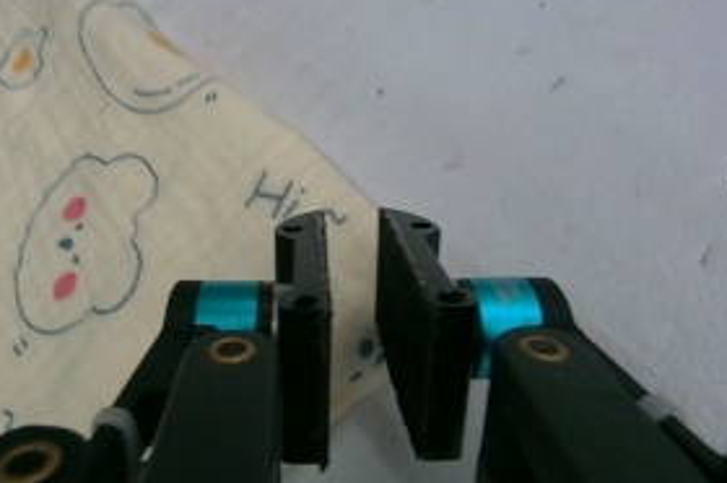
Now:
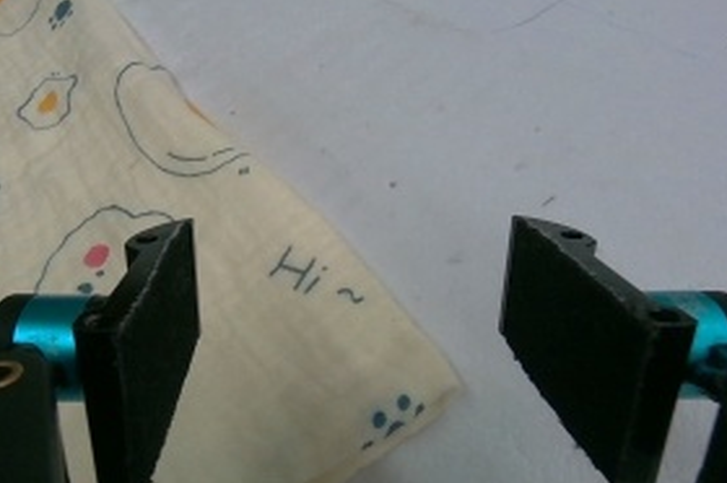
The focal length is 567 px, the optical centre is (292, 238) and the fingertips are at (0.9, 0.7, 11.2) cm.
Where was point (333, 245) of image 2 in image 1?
[311, 164]
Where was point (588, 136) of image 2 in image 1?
[602, 4]
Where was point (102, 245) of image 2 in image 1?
[80, 197]
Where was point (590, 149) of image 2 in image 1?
[606, 18]
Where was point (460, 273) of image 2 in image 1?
[459, 179]
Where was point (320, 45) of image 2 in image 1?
out of view
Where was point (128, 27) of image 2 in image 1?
out of view
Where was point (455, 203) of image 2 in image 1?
[449, 102]
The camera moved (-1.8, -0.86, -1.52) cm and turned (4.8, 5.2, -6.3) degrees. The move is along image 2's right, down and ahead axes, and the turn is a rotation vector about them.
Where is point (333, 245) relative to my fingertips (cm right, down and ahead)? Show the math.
Match in image 1: (311, 164)
Lens distortion: small
With the camera's turn undone = (311, 164) rotated by (-4.8, -5.2, 6.3) degrees = (265, 211)
Disparity in x = 265 - 333 = -68 px
Pixels from centre = 265 - 292 = -27 px
Depth = (focal length * move right - pixels from centre * move ahead) / disparity = (567 * (-1.8) - (-27) * (-1.52)) / (-68) = (-1020.6 - 41.04) / (-68) = -1061.64 / (-68) = 15.6 cm
Right of the camera = (x - centre x) * depth / focal length = (333 - 292) * 15.6 / 567 = 1.1 cm
Down from the camera = (y - centre y) * depth / focal length = (245 - 238) * 15.6 / 567 = 0.2 cm
Offset = (right, down, depth) - fingertips = (1.1, 0.2, 15.6) - (0.9, 0.7, 11.2) = (0.2, -0.5, 4.4) cm
Is that point where the fingertips would close? no
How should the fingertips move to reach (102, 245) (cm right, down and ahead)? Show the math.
Match in image 1: (80, 197)
Lens distortion: small
With the camera's turn undone = (80, 197) rotated by (-4.8, -5.2, 6.3) degrees = (24, 217)
Disparity in x = 24 - 102 = -78 px
Pixels from centre = 24 - 292 = -268 px
Depth = (focal length * move right - pixels from centre * move ahead) / disparity = (567 * (-1.8) - (-268) * (-1.52)) / (-78) = (-1020.6 - 407.36) / (-78) = -1427.96 / (-78) = 18.3 cm
Right of the camera = (x - centre x) * depth / focal length = (102 - 292) * 18.3 / 567 = -6.1 cm
Down from the camera = (y - centre y) * depth / focal length = (245 - 238) * 18.3 / 567 = 0.2 cm
Offset = (right, down, depth) - fingertips = (-6.1, 0.2, 18.3) - (0.9, 0.7, 11.2) = (-7.0, -0.5, 7.1) cm
Is that point where the fingertips would close? no
